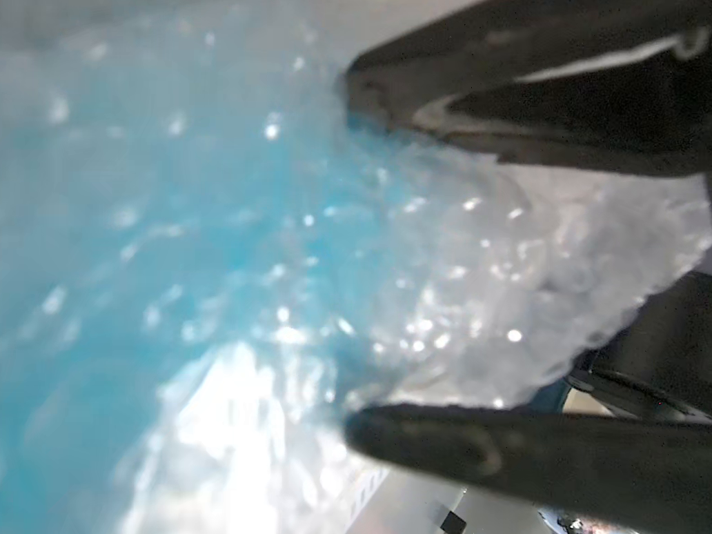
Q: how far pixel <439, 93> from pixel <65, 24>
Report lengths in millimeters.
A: 62 mm
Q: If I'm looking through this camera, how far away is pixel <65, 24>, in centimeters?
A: 6.8 cm
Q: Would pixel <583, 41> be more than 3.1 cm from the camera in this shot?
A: yes
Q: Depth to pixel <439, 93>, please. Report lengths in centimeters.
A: 7.5 cm
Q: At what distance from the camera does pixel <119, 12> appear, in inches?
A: 3.0 in
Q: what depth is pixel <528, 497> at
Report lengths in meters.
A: 0.086 m
